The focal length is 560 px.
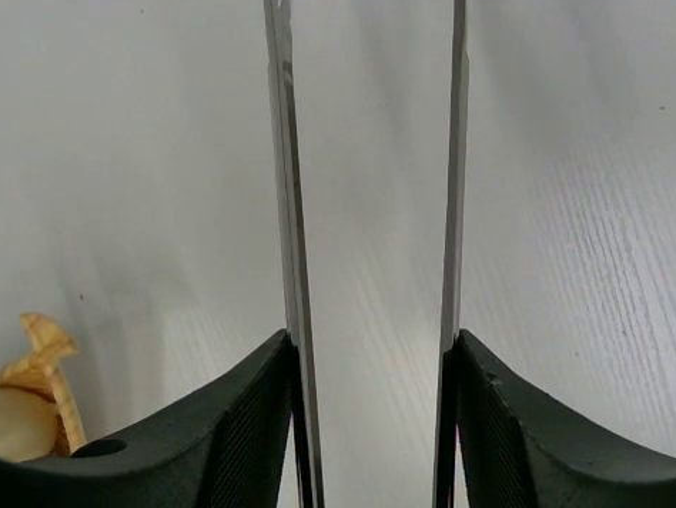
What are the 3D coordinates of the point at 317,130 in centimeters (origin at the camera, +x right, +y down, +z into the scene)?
(-1.0, -6.1, 28.0)

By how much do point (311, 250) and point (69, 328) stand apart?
14.6cm

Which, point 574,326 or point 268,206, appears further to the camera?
point 268,206

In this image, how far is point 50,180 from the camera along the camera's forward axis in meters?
0.32

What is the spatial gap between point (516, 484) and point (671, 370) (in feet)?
0.69

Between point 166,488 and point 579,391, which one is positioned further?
point 579,391

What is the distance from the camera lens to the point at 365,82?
0.898ft

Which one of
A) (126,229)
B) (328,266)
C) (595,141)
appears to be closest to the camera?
(595,141)

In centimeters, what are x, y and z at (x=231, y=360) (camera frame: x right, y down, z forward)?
(-5.5, 5.6, 29.7)

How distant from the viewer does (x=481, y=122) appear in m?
0.26

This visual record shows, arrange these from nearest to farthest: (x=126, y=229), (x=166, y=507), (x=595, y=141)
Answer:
(x=166, y=507), (x=595, y=141), (x=126, y=229)

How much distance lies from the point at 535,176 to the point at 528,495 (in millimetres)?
206

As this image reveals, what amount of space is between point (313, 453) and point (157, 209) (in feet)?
0.49

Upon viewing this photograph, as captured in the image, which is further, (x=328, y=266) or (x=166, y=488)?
(x=328, y=266)

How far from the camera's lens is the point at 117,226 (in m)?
0.31

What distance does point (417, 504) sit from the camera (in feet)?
0.91

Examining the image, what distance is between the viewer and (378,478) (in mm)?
281

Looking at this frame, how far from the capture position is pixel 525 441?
0.08 metres

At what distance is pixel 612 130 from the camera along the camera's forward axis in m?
0.25

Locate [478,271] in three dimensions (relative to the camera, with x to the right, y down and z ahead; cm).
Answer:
(6.8, 0.9, 26.5)

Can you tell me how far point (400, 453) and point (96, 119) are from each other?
0.24 m

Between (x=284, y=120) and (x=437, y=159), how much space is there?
0.08 metres

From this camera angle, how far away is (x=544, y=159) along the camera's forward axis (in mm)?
255
